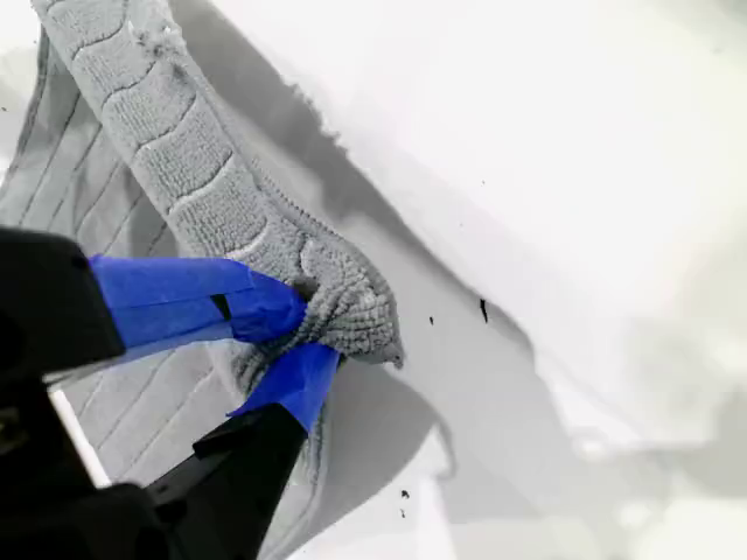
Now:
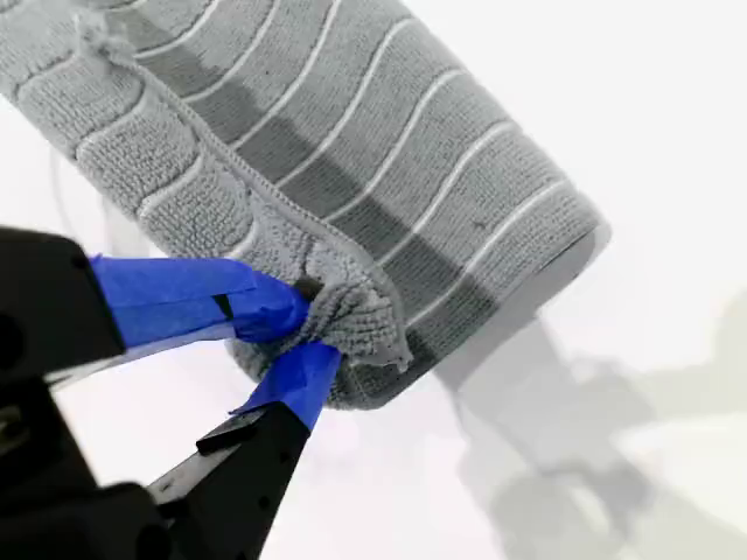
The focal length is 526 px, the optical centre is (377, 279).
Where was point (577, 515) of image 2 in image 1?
out of view
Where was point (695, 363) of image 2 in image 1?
out of view
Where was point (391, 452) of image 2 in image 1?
out of view
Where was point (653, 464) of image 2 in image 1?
out of view
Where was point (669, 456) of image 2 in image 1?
out of view
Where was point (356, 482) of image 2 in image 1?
out of view
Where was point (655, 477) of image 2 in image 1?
out of view
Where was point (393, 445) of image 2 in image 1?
out of view
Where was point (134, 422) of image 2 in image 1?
out of view
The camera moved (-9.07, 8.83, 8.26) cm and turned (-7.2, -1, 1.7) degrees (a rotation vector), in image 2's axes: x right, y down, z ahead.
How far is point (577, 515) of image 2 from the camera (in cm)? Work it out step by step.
In image 1: out of view, so can't triangulate
Estimated depth ≈ 20.0 cm
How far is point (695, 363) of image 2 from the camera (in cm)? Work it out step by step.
In image 1: out of view, so can't triangulate
Estimated depth ≈ 17.3 cm
